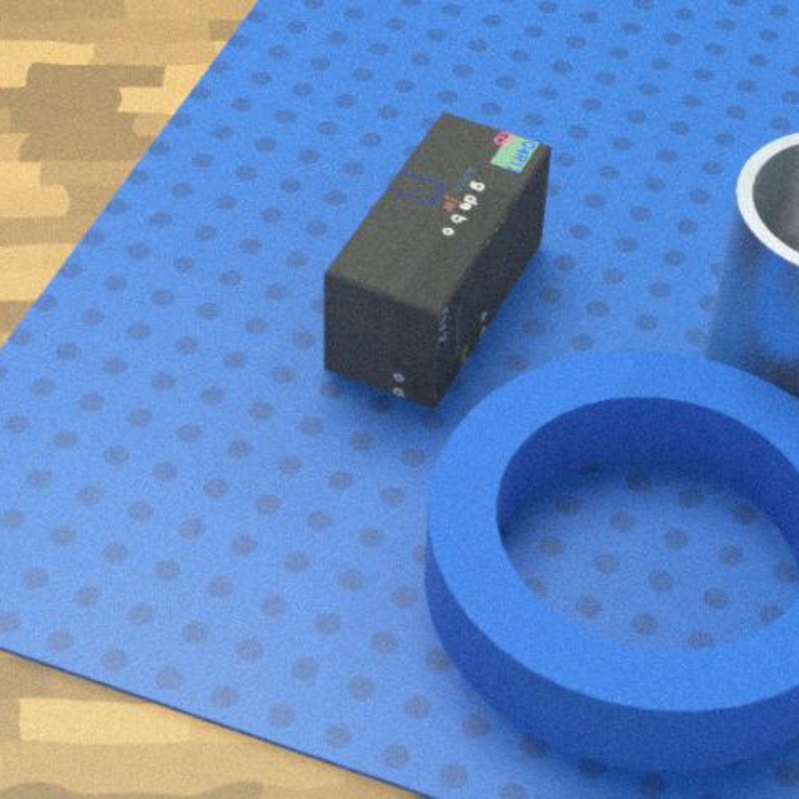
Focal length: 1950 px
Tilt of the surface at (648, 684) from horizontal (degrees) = 0
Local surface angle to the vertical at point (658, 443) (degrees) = 0
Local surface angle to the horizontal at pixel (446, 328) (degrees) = 90
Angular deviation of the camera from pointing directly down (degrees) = 42
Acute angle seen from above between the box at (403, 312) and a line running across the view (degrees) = 64
